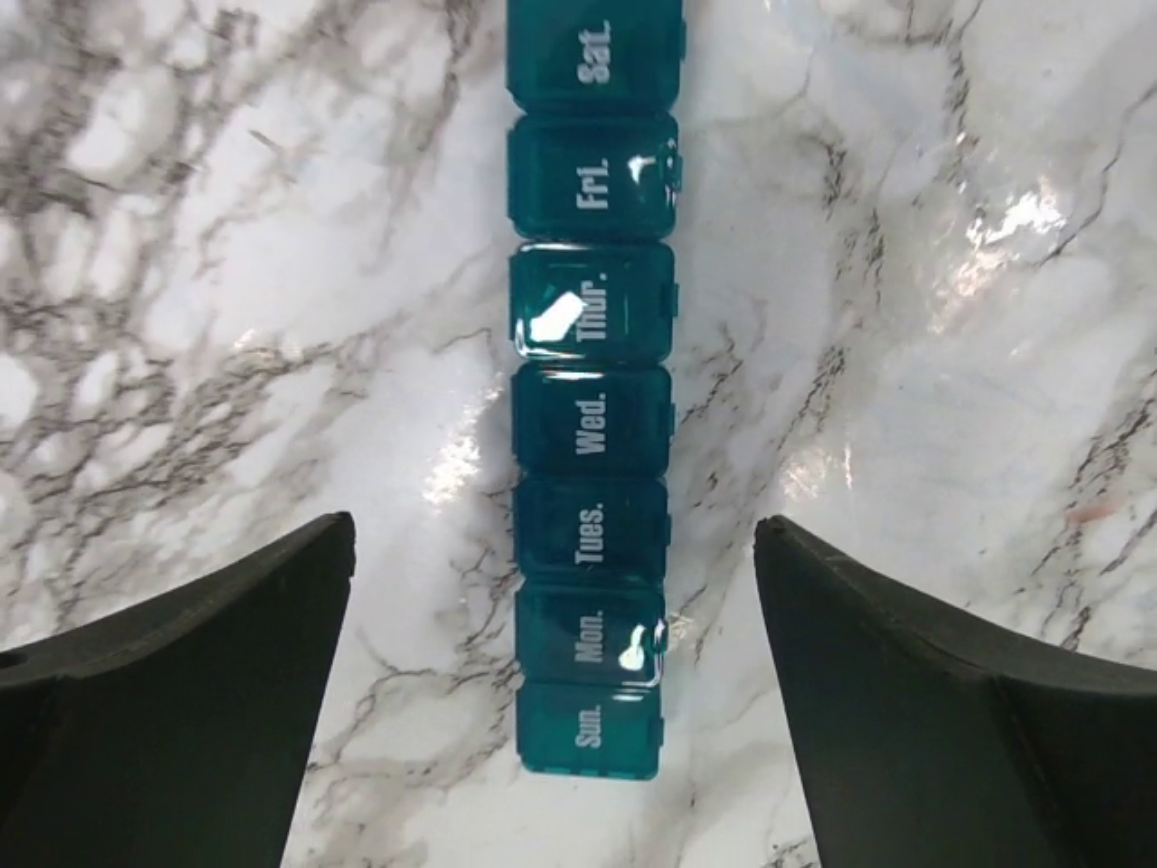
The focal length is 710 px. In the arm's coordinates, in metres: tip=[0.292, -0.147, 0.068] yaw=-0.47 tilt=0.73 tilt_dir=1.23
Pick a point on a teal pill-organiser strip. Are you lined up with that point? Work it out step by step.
Teal pill-organiser strip: at (592, 64)
Spot straight below the gripper: (572, 498)
Offset right in the picture ≈ 0.006 m
Offset up in the picture ≈ 0.102 m
Picture right, in the arm's axes = (cos(yaw), sin(yaw)) = (cos(-0.47), sin(-0.47)) = (0.892, -0.453)
Picture up, in the arm's axes = (-sin(yaw), cos(yaw)) = (0.453, 0.892)
Move = offset right · picture right + offset up · picture up = 0.006 · (0.892, -0.453) + 0.102 · (0.453, 0.892) = (0.052, 0.088) m
Goal = tip + move = (0.292, -0.147) + (0.052, 0.088) = (0.344, -0.059) m
Length of the move = √(0.052² + 0.088²) = 0.102 m
Lined up (within 0.02 m)? 0.102 ≥ 0.02, so no
